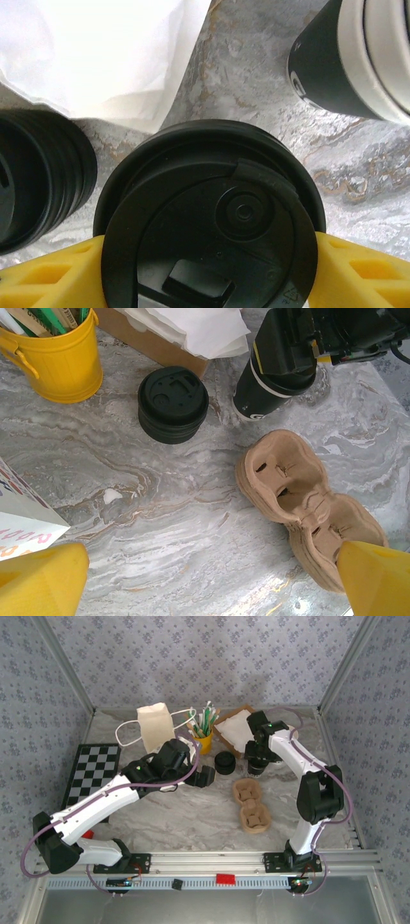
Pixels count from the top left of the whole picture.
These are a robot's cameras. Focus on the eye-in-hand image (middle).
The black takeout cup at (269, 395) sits 250 mm from the gripper's fingertips.
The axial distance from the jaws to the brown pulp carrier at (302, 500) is 189 mm.
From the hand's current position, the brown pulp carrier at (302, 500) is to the right.
